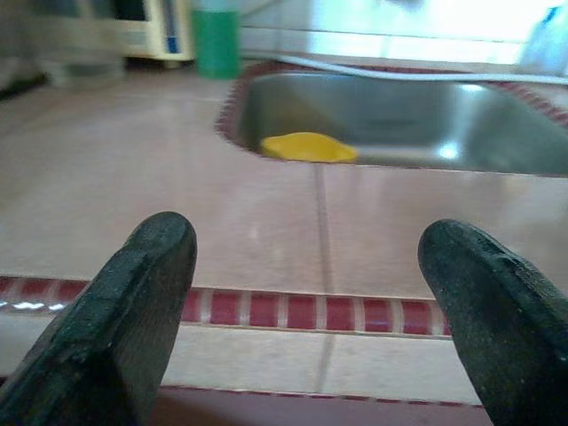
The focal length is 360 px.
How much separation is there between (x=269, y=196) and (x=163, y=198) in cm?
7.4

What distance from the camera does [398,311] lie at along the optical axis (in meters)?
0.179

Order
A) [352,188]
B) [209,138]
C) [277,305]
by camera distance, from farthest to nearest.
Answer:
1. [209,138]
2. [352,188]
3. [277,305]

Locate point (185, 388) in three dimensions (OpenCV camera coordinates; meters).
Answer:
(-0.065, 0.114, 0.230)

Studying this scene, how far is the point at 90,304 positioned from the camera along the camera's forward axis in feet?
0.203

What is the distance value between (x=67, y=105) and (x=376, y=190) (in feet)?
1.126

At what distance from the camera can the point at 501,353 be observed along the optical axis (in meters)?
0.068

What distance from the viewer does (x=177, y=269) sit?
86 millimetres

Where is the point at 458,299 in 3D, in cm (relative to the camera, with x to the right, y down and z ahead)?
(4.0, 2.0, 8.3)

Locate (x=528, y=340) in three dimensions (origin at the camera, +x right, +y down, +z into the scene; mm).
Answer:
(42, 22, 62)

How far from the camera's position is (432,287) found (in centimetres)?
9.6

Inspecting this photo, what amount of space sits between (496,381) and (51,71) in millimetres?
509

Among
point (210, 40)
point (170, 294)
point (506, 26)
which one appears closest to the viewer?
point (170, 294)

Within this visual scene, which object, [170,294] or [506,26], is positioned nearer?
[170,294]

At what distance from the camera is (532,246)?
0.220 m

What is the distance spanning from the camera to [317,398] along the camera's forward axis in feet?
0.811

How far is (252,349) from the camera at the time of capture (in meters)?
0.186

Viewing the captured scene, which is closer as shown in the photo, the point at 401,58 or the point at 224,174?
the point at 224,174

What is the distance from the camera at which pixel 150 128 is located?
34.5 centimetres

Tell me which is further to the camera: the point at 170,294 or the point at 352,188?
the point at 352,188

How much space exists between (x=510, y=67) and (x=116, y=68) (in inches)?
24.66

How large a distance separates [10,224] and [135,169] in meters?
0.089

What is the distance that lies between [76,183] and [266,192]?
14.0cm
